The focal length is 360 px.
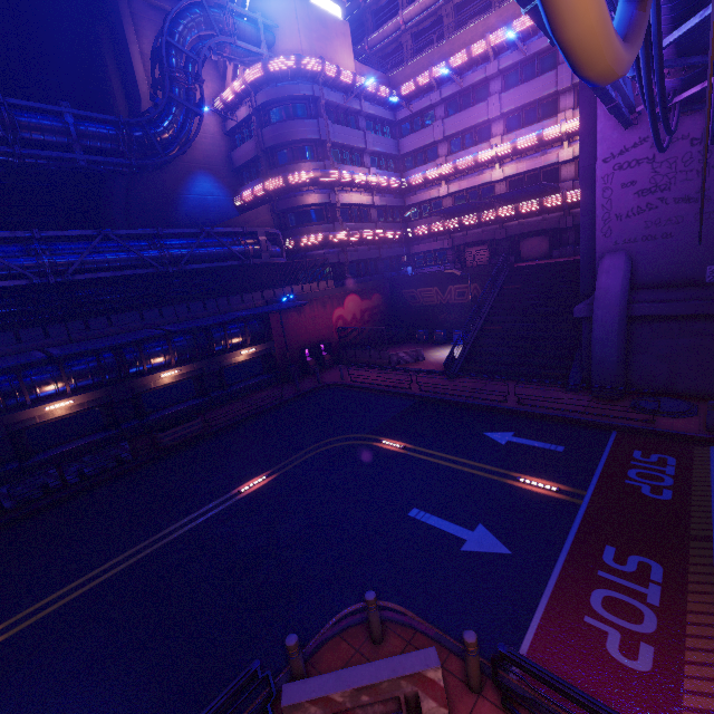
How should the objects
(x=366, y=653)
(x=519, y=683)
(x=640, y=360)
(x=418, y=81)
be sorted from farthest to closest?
(x=418, y=81) → (x=640, y=360) → (x=366, y=653) → (x=519, y=683)

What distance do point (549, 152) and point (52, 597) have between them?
119 ft

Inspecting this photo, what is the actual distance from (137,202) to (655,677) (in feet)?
113

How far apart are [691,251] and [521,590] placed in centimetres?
1453

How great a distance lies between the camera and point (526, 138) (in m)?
27.2

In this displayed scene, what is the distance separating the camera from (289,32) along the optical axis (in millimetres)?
26859

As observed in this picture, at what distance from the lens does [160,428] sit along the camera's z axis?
17.9m

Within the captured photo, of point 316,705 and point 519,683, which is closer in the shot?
point 316,705

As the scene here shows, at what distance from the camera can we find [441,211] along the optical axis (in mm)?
30562

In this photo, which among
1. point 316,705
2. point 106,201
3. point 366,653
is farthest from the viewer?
point 106,201

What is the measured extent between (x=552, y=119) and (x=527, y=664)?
32.6 meters

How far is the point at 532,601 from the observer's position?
7.42 metres

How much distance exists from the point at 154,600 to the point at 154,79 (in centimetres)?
2855

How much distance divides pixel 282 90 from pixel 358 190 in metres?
9.20

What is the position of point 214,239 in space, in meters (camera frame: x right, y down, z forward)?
(-8.73, -7.22, 21.91)

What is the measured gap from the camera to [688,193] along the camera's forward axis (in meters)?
13.5

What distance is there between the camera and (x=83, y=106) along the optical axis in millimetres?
36094

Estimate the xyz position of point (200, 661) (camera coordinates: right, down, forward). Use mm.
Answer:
(-3178, 6164, 7238)

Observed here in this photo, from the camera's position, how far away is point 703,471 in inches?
414

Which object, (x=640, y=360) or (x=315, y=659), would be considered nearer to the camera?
(x=315, y=659)

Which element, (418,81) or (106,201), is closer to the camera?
(106,201)

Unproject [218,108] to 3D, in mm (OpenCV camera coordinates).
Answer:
(-11897, -21261, 30578)

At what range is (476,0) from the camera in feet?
112
